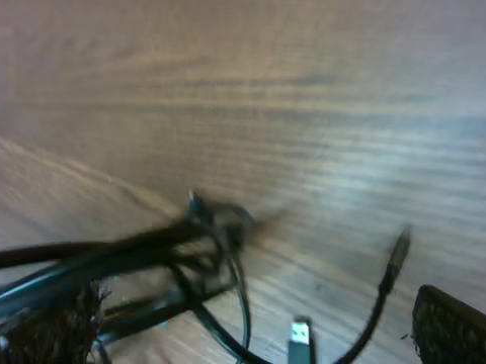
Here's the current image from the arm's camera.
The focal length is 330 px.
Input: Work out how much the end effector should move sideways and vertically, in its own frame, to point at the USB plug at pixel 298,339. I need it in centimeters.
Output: Right by 2.4 centimeters, down by 12.0 centimeters.
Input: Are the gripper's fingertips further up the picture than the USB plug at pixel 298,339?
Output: Yes.
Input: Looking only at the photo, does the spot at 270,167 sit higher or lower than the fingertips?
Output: Higher.
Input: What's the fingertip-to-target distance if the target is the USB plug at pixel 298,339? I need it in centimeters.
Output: 15.0 centimeters.
